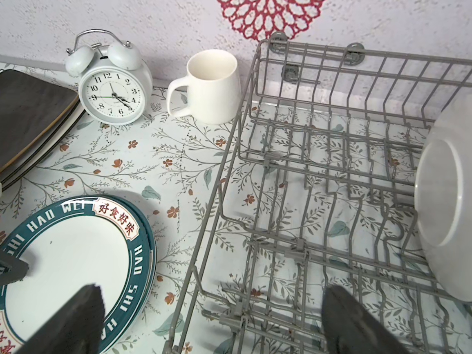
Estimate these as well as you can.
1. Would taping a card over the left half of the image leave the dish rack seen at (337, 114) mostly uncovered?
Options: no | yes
yes
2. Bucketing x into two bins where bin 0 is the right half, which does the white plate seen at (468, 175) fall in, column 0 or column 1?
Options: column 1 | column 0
column 0
